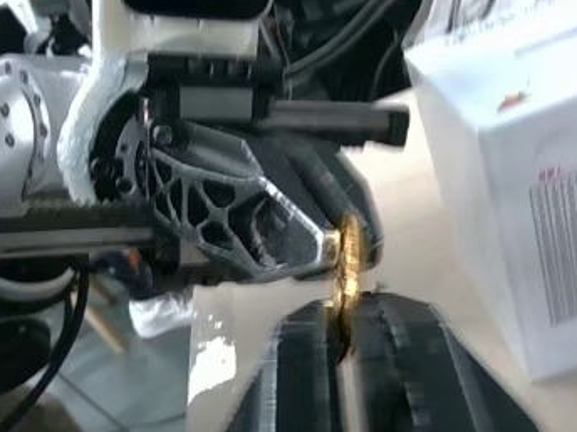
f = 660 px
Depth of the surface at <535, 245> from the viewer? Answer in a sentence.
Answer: It's 0.315 m away.
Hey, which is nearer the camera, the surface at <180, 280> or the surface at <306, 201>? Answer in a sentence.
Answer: The surface at <306, 201> is closer to the camera.
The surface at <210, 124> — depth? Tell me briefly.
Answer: 0.168 m, roughly.
